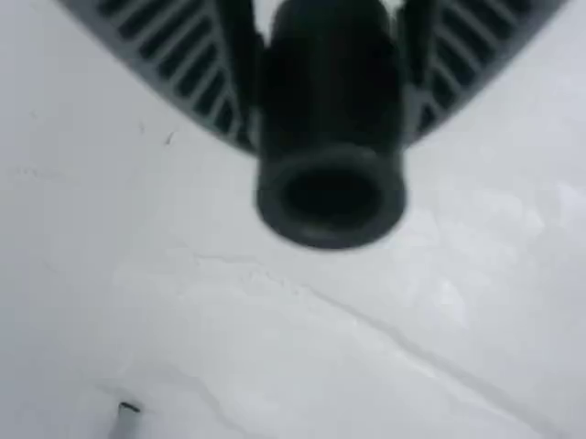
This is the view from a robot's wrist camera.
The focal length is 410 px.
From the viewpoint of this photo, the spot at pixel (x=59, y=313) is 11.3 inches away.
Relative to the camera, the spot at pixel (x=480, y=344) sits at a depth of 10.7 inches.
By my estimate, the spot at pixel (x=139, y=239) is 11.3 inches from the camera.
